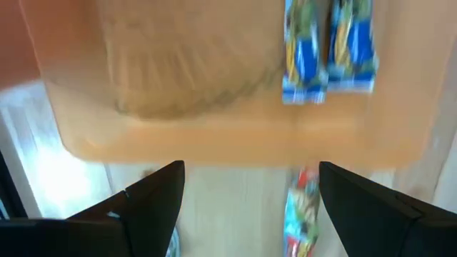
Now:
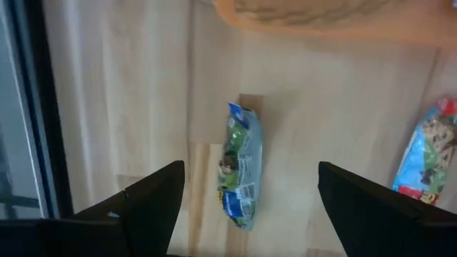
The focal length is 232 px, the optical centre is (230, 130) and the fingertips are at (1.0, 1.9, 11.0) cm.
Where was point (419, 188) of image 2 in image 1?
[298, 238]
